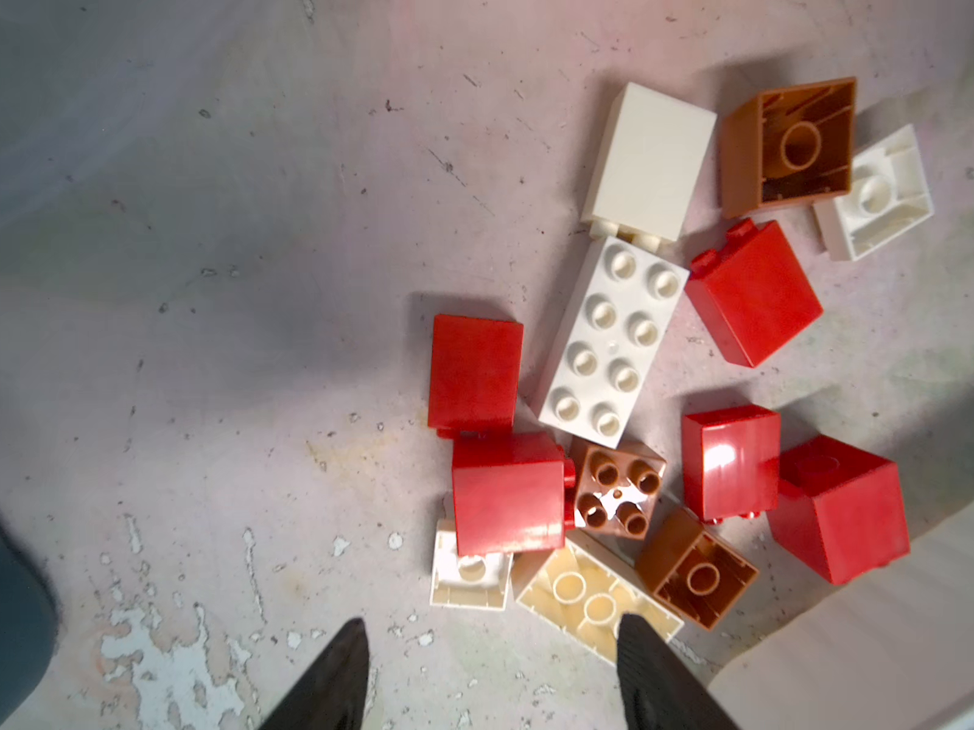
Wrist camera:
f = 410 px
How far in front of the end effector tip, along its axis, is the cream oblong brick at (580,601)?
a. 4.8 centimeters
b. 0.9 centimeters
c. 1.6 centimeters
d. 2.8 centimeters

a

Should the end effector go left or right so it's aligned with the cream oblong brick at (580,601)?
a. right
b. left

a

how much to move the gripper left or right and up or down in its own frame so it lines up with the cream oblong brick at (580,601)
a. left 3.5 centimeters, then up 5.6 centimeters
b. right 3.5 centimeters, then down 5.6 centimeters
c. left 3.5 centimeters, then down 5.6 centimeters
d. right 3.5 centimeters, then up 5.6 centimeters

b

